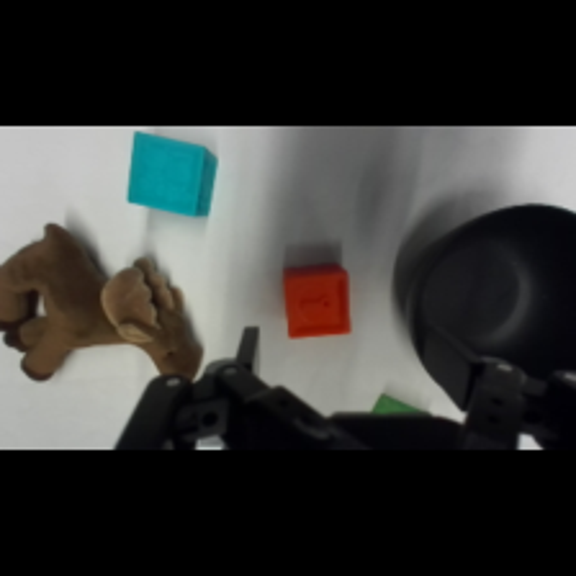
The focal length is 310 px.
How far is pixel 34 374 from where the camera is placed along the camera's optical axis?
31.7 centimetres

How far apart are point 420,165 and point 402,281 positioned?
0.372 ft

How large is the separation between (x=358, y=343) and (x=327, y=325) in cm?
7.6

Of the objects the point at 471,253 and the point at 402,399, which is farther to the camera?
the point at 402,399

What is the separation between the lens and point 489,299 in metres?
0.325

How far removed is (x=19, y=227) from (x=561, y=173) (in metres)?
0.534

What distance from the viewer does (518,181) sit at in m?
0.301

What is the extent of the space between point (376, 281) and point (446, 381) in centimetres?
19.7

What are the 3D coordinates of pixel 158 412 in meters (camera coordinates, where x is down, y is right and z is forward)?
(0.034, -0.037, 0.088)

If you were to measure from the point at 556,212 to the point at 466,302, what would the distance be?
0.112m

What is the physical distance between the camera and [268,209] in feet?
1.004

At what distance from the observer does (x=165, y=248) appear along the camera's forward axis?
315 millimetres

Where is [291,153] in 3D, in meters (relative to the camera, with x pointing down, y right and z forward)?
(-0.132, 0.003, 0.295)

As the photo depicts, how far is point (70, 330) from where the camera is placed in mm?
287

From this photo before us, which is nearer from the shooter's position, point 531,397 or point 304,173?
point 531,397

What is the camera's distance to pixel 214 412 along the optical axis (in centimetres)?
10.0

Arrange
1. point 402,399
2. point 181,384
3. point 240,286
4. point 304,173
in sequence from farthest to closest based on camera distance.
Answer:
point 402,399
point 240,286
point 304,173
point 181,384

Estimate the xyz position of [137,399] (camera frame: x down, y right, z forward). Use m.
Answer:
(0.123, -0.172, 0.352)

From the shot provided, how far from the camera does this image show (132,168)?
0.254 m

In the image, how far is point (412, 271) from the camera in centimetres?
32.1

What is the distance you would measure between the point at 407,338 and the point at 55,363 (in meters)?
0.366

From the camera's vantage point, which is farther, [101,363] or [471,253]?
[101,363]

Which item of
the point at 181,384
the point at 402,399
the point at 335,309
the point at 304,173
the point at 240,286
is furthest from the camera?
the point at 402,399
